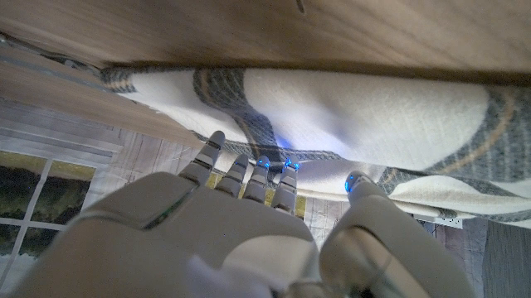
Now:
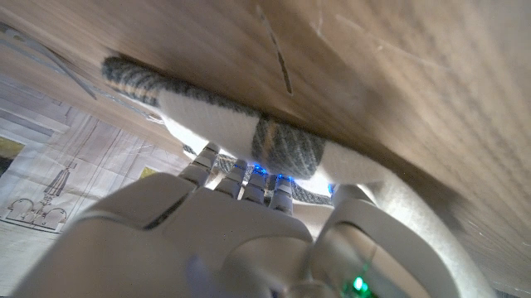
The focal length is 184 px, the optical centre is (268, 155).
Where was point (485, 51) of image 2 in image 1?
out of view
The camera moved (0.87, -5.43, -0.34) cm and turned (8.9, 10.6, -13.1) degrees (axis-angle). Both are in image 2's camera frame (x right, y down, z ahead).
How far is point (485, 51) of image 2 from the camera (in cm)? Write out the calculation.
In image 1: out of view, so can't triangulate
Depth by eye ≈ 4.1 cm
